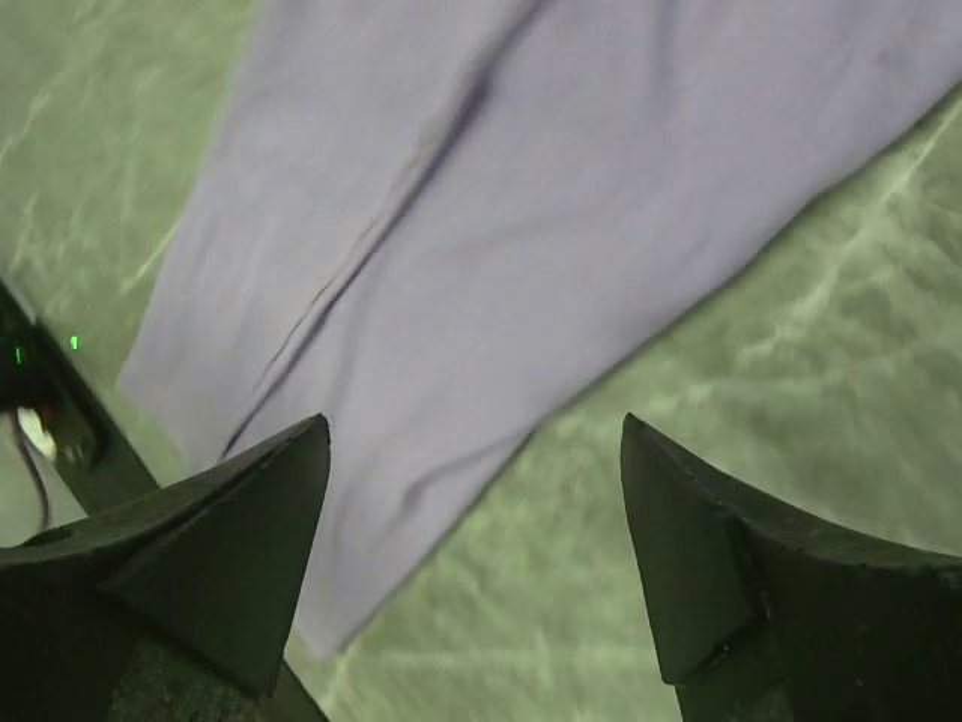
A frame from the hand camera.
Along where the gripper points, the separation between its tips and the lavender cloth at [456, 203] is five inches.
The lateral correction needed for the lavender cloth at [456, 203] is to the left.
